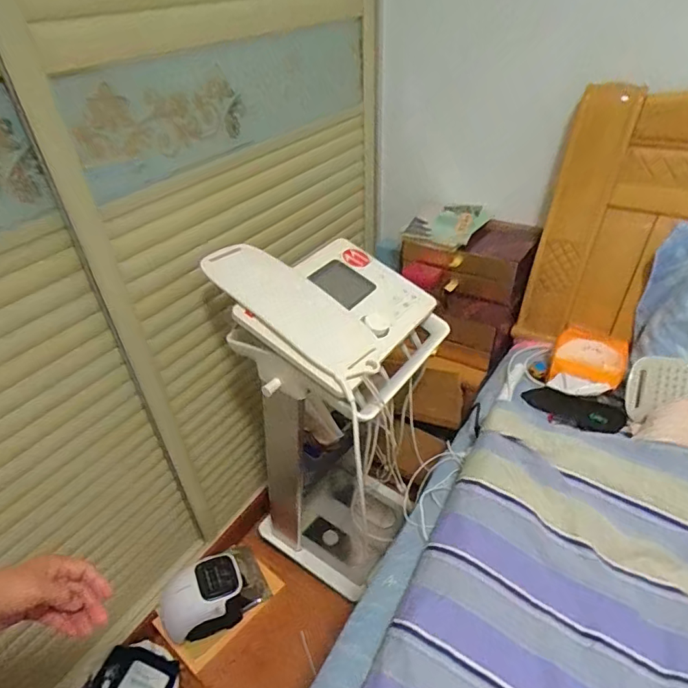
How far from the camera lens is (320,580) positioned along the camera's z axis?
4.168 ft

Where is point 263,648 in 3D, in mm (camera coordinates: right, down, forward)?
(-209, 793, 1146)

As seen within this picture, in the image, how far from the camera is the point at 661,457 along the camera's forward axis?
2.866 feet

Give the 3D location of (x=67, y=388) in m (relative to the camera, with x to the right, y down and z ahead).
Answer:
(-0.539, 0.089, 0.908)

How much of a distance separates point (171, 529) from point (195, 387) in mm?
426

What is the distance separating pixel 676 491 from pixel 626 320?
0.48m

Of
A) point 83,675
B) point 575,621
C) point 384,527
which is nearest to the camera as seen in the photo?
point 575,621

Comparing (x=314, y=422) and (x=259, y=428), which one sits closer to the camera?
(x=314, y=422)

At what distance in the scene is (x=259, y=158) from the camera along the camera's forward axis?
111.5 cm

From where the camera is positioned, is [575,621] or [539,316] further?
[539,316]

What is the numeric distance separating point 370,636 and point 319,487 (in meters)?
0.85

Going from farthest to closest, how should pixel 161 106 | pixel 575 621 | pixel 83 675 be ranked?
pixel 83 675
pixel 161 106
pixel 575 621

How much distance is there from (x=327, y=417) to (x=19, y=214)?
2.295ft

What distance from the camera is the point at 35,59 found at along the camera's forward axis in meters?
0.70

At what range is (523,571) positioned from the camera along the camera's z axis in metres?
0.73

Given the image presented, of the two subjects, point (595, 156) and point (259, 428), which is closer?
point (595, 156)

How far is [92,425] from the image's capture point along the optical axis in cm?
96.4

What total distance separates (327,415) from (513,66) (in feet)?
3.78

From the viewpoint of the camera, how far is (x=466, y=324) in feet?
4.29

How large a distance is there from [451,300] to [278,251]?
48.6 centimetres

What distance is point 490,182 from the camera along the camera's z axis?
5.359 ft

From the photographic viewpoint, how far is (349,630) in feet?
2.46

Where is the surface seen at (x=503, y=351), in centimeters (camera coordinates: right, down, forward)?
(43.9, 2.8, 134.5)
